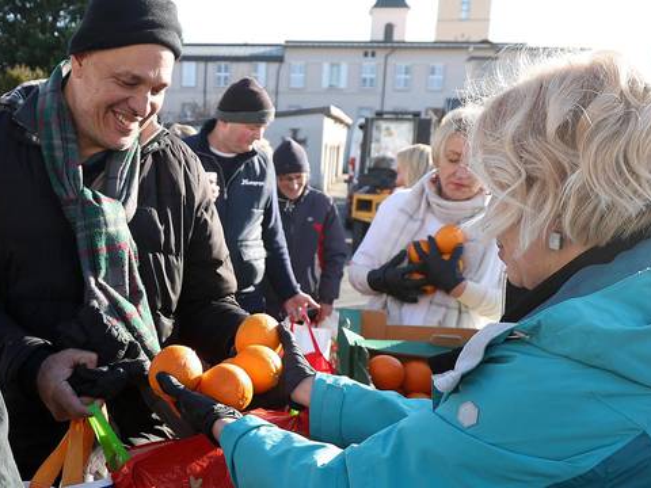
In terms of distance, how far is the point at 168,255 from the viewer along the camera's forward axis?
192cm

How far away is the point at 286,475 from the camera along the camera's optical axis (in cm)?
123

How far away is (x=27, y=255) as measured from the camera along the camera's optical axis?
1688 millimetres

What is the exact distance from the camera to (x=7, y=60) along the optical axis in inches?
1049

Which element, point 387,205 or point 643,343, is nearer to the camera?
point 643,343

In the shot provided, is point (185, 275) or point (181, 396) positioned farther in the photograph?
point (185, 275)

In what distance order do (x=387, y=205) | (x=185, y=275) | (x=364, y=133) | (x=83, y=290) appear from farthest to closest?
(x=364, y=133) > (x=387, y=205) > (x=185, y=275) > (x=83, y=290)

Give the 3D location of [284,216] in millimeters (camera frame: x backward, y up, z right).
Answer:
(-4775, 206, -307)

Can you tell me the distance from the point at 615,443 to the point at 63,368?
1.24 metres

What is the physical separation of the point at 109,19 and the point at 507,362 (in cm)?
134

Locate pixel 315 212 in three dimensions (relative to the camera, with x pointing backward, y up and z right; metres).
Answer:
(-4.85, 0.24, -0.08)

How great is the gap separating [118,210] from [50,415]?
1.95ft

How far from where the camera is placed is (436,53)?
41.1m

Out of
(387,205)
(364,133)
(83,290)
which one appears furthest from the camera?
(364,133)

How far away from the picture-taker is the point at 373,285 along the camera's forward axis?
3.07 m

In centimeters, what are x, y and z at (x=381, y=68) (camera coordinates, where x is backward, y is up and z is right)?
(-4200, 1141, 365)

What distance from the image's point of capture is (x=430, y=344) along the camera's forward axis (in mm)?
2526

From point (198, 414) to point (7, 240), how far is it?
2.33 feet

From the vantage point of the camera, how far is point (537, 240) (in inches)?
47.9

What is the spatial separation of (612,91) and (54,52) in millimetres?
28469

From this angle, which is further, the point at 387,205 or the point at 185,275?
the point at 387,205

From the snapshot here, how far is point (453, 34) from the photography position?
5781 centimetres

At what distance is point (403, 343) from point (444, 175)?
2.90ft
